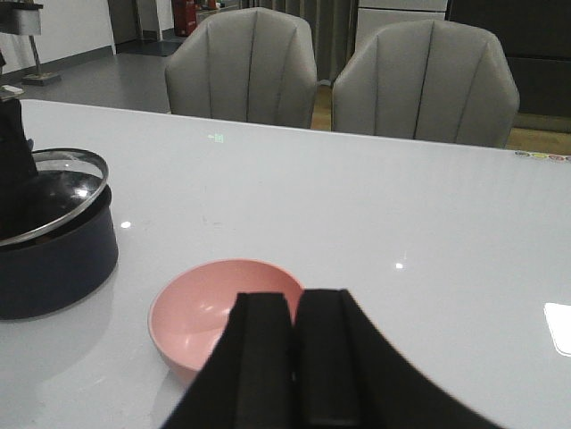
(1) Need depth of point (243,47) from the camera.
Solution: I'd say 1.385m.
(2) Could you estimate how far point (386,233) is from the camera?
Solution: Looks like 0.579m.
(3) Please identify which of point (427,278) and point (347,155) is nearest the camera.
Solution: Point (427,278), by the look of it.
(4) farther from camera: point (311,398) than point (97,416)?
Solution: nope
